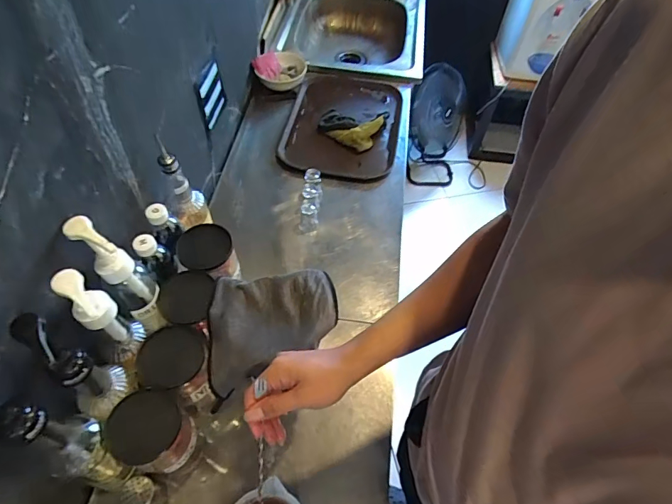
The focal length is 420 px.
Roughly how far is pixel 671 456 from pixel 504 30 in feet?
6.540

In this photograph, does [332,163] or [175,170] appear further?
[332,163]

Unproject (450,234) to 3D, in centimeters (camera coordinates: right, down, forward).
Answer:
(54.7, -8.4, 203.6)

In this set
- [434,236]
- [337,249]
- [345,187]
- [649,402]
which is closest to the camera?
[649,402]

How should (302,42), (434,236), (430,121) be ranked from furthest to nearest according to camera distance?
(434,236) → (430,121) → (302,42)

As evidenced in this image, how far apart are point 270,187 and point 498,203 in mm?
1387

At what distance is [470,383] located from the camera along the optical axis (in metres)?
0.338

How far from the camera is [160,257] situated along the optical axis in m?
0.687

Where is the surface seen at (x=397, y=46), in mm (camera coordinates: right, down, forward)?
(237, -794, 1637)

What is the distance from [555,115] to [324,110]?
948mm

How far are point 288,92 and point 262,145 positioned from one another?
0.622 feet

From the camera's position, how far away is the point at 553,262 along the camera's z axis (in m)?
0.262

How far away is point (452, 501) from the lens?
0.366 m

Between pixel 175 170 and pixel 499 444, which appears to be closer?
pixel 499 444

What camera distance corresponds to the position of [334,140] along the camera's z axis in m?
1.092

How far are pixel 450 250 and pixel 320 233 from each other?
122.9 centimetres

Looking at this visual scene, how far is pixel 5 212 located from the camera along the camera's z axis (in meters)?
0.436

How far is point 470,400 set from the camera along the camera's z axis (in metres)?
0.336

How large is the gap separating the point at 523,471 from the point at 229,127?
3.158 ft

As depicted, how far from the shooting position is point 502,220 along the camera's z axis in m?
0.476

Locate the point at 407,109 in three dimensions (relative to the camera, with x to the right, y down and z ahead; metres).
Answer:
(0.201, -0.402, 1.197)

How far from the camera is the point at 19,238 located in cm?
45.4

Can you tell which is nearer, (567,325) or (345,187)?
(567,325)
